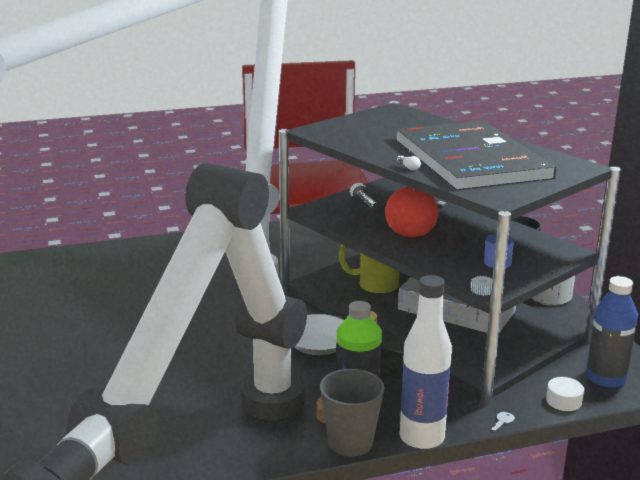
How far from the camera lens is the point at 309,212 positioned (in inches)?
59.83

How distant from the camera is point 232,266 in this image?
44.39 inches

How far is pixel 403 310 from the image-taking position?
1498mm

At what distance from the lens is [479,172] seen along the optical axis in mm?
1252

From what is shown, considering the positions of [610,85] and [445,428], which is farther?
[610,85]

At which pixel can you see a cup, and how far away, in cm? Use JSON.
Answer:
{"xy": [351, 419], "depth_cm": 114.2}

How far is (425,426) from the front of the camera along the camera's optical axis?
46.39 inches

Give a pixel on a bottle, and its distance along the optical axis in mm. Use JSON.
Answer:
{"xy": [426, 370], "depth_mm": 1143}

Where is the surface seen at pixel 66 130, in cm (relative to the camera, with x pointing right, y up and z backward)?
(-148.0, 63.9, -533.4)

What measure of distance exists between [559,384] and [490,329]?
14.4 centimetres

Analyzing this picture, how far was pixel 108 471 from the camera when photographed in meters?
1.147

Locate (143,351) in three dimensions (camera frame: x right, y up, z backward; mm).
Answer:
(-193, -122, -1000)

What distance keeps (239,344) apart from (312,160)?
3.518 metres

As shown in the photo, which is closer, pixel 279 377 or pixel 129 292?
pixel 279 377

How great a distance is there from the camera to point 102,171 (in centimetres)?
472.1

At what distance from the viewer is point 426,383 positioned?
3.776 feet

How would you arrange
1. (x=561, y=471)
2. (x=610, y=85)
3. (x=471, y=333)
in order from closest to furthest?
1. (x=471, y=333)
2. (x=561, y=471)
3. (x=610, y=85)

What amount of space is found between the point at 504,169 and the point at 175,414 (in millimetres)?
566

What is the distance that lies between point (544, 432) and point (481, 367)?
144 millimetres
